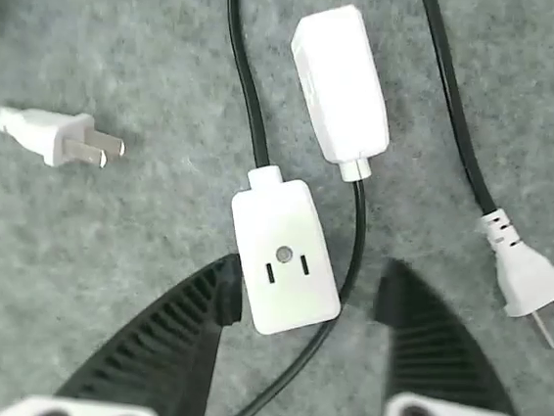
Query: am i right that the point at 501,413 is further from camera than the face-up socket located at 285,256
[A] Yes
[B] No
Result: B
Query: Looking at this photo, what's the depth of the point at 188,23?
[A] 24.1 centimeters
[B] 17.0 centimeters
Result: B
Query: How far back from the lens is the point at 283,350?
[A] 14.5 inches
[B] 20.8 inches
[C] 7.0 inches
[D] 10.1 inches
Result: C
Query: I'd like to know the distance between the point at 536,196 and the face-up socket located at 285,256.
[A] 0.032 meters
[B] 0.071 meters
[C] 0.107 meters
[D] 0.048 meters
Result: C
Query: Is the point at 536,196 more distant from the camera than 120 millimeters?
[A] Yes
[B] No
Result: A
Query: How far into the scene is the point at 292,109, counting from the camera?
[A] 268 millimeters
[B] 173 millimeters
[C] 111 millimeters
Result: B
